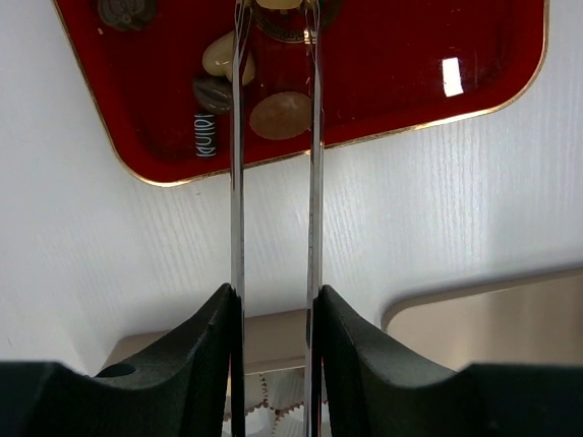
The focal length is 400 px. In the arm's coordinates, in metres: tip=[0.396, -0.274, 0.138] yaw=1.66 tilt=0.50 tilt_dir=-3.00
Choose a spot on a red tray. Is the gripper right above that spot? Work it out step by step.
Red tray: at (387, 48)
Going straight down, the gripper lands at: (282, 206)
Gap right in the image ≈ 0.058 m
Gap up in the image ≈ 0.094 m
Image right, in the arm's axes = (cos(yaw), sin(yaw)) = (cos(1.66), sin(1.66)) = (-0.089, 0.996)
Image up, in the arm's axes = (-sin(yaw), cos(yaw)) = (-0.996, -0.089)
Move = gap right × image right + gap up × image up = 0.058 × (-0.089, 0.996) + 0.094 × (-0.996, -0.089) = (-0.099, 0.049) m
Goal = tip + move = (0.396, -0.274) + (-0.099, 0.049) = (0.297, -0.225) m
Distance to move = √((-0.099)² + 0.049²) = 0.110 m
Lined up (within 0.02 m)? 0.110 ≥ 0.02, so no
